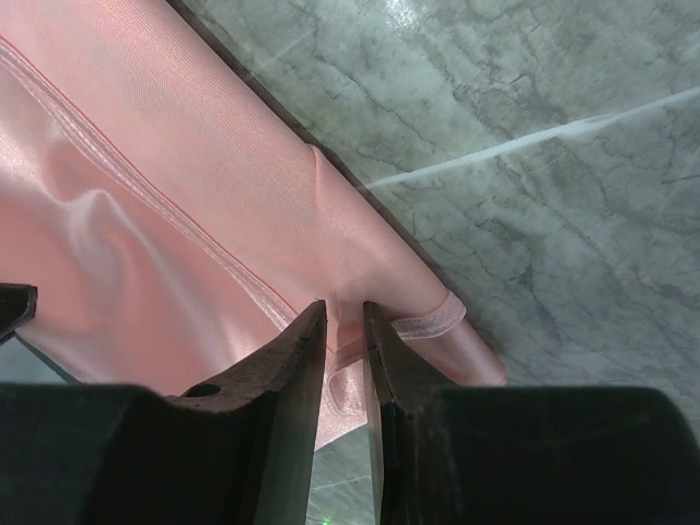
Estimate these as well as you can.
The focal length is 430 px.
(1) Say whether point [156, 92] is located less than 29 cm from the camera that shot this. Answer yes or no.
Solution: yes
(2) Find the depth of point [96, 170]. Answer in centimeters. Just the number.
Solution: 17.4
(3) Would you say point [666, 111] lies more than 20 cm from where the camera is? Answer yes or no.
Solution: no
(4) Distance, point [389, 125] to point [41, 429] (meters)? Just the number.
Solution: 0.098
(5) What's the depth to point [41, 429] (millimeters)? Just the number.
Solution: 32
